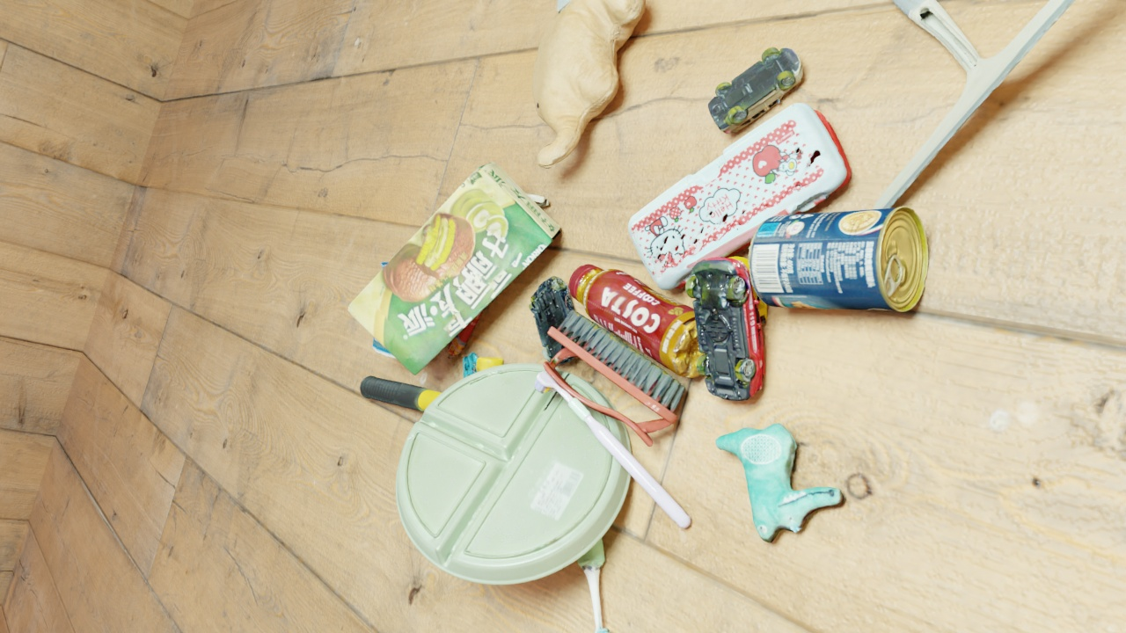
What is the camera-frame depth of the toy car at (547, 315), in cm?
85.6
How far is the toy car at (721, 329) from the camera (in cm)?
66.4
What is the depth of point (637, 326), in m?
0.732
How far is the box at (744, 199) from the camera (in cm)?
70.6
